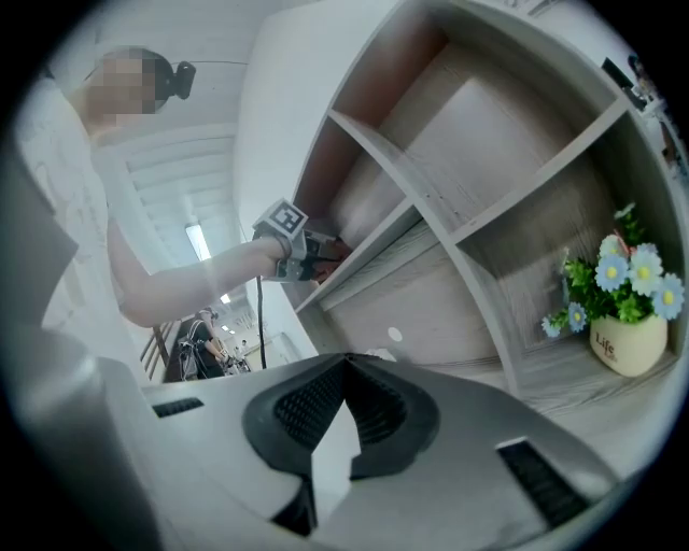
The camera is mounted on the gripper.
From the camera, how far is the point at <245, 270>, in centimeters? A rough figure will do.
approximately 26 cm
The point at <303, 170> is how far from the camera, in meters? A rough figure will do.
approximately 0.31 m
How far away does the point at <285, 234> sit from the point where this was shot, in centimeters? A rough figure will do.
approximately 28 cm
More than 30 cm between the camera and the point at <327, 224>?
yes
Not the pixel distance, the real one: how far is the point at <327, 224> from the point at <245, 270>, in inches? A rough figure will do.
approximately 13 in
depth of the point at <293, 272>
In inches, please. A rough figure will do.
approximately 12 in
